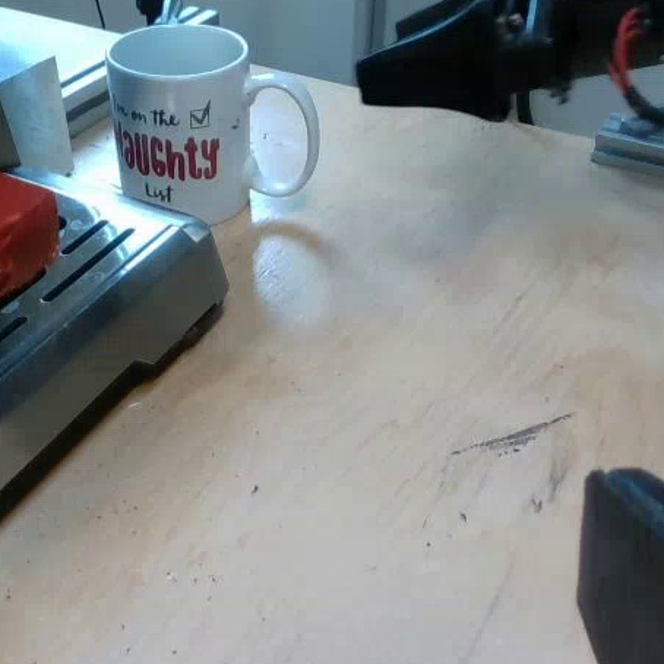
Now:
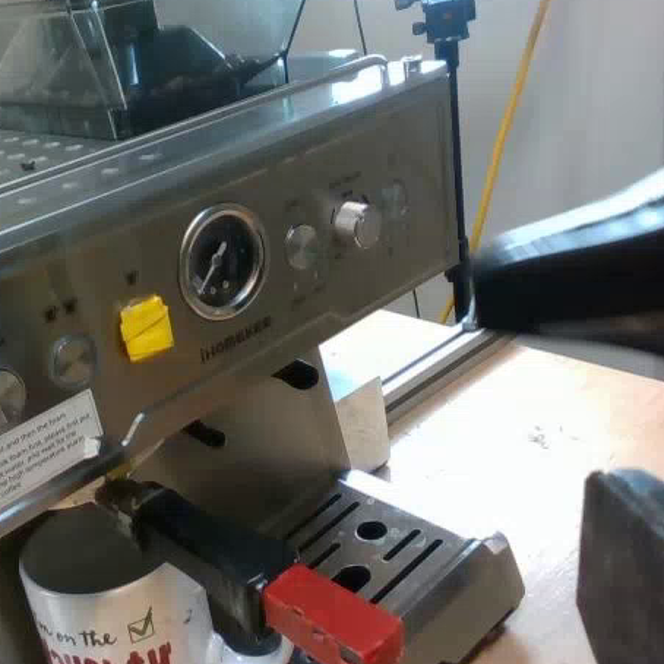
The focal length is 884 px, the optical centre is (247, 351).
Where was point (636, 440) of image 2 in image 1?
[344, 142]
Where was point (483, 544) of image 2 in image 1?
[182, 230]
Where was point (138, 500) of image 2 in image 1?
out of view
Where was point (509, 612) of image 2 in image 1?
[212, 308]
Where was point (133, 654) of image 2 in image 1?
out of view
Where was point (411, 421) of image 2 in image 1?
[98, 134]
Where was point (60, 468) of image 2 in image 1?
out of view
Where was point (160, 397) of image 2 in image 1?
out of view
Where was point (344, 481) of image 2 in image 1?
[11, 176]
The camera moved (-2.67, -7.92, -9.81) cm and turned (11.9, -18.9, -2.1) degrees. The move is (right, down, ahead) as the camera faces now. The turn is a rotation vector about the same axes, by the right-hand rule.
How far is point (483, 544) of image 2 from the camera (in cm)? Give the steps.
In image 1: (182, 230)
Lens distortion: small
Without the rotation = (182, 230) rotated by (-11.9, 18.9, 2.1) degrees = (480, 418)
Shift in y = 418 - 544 = -126 px
Pixels from centre = 418 - 351 = 67 px
Depth = (focal length * move down - pixels from centre * move ahead) / shift = (884 * (-7.92) - 67 * (-9.81)) / (-126) = (-7001.28 - (-657.27)) / (-126) = -6344.01 / (-126) = 50.3 cm
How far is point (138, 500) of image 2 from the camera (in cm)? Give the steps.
In image 1: out of view, so can't triangulate
Depth by eye: about 35.2 cm
